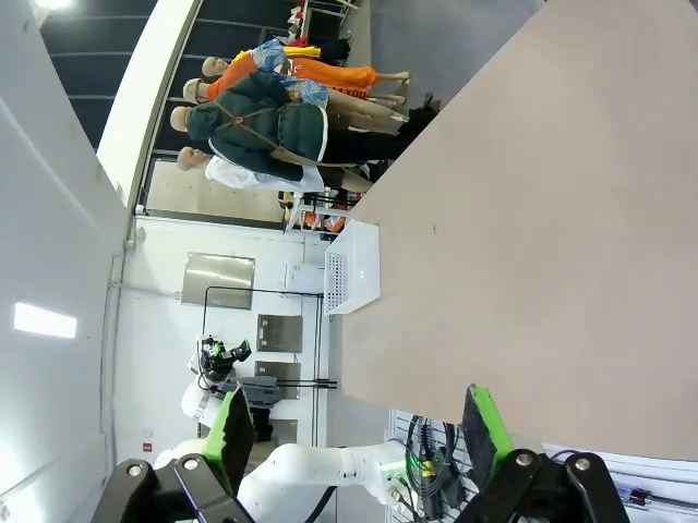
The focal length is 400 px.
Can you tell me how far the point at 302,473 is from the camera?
87.8cm

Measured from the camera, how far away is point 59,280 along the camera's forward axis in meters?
2.24

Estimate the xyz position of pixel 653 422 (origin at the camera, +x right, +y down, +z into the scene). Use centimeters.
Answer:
(29.3, 14.1, 28.4)

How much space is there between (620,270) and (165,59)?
505.0 cm

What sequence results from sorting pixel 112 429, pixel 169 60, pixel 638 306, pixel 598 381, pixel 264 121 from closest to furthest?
pixel 638 306 < pixel 598 381 < pixel 264 121 < pixel 112 429 < pixel 169 60

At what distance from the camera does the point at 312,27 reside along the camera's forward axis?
4.96 meters

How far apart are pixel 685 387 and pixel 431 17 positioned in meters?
3.12

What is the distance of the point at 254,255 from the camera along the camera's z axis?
4278 mm

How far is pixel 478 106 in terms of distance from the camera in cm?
62.1

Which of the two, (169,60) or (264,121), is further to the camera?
(169,60)

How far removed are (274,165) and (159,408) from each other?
2846 mm

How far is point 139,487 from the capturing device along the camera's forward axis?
82mm

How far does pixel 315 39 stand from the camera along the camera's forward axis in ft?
16.11

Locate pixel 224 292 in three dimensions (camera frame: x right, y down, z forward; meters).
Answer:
(-1.333, 0.177, 4.063)

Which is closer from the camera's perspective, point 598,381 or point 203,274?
point 598,381

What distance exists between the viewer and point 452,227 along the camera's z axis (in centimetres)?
69.1

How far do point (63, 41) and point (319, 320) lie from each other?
4788 mm

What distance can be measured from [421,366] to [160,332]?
367.2 cm

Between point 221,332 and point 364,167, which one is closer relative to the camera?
point 364,167

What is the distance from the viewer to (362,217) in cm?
116.0

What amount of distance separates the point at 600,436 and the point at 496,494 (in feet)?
1.23

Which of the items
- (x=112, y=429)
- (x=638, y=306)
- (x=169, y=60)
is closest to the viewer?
(x=638, y=306)

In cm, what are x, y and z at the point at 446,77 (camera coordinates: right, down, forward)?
(64.0, -131.5, 236.3)
